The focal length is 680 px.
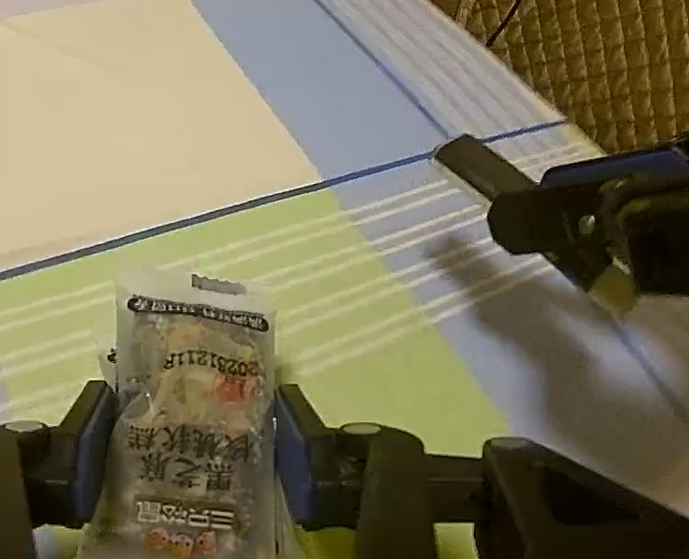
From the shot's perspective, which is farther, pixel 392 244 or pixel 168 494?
pixel 392 244

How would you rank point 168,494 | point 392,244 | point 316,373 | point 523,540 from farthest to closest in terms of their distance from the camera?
point 392,244, point 316,373, point 168,494, point 523,540

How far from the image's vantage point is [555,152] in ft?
1.140

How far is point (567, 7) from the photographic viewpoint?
0.762m

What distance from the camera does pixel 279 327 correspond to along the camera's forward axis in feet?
0.781

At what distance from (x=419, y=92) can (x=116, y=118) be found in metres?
0.158

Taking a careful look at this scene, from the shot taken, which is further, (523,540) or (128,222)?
(128,222)

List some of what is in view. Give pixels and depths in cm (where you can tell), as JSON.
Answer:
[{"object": "lighter", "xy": [475, 161], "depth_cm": 21.7}, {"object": "clear snack packet", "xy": [190, 403]}, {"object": "checked tablecloth", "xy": [76, 129], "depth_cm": 27.4}]

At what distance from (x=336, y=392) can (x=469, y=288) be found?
76mm

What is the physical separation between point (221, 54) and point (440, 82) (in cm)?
11.9

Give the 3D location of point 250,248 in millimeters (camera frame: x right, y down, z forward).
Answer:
(-36, -12, 257)

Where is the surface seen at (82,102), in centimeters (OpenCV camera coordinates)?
(-11.7, -8.1, 28.7)

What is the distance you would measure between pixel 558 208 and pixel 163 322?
4.37 inches

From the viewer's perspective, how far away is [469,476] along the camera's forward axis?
101 millimetres

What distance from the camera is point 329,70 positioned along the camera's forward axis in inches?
13.57

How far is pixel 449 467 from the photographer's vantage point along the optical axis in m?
0.104

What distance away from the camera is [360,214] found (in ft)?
0.928

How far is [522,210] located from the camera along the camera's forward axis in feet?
0.640
